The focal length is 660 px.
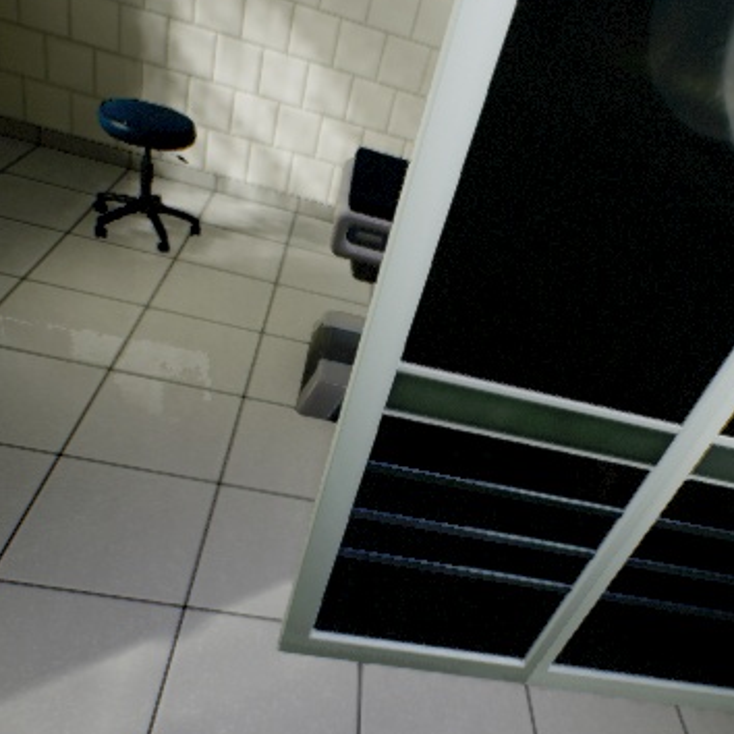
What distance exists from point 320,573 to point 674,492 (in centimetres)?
85

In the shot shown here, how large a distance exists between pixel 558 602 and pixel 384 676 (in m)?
0.52

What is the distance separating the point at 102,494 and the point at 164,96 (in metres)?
2.73

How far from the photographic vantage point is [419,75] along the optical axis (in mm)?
3900

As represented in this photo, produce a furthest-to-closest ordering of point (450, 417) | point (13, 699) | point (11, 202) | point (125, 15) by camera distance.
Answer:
point (125, 15), point (11, 202), point (13, 699), point (450, 417)

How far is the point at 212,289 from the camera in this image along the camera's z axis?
3.29 meters

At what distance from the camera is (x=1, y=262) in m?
3.03

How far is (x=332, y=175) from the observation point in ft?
13.8

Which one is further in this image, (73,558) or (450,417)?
(73,558)

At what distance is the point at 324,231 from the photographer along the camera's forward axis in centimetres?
422

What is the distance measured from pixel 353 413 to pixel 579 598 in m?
0.82

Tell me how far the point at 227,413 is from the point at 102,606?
924mm

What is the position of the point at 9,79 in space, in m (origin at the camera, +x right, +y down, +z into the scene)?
(-1.95, -1.55, 4.01)

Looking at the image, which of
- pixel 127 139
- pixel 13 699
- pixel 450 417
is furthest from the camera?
pixel 127 139

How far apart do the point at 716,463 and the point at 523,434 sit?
445mm

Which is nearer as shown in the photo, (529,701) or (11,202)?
(529,701)

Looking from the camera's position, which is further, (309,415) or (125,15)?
(125,15)

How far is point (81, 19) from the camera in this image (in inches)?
151

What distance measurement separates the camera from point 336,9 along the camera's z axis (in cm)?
375

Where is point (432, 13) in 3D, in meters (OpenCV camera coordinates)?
(0.37, -1.86, 3.74)

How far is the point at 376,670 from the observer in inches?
69.9

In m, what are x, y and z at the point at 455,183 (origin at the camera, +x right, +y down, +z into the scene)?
(0.14, -0.28, 1.07)

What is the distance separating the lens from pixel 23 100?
160 inches
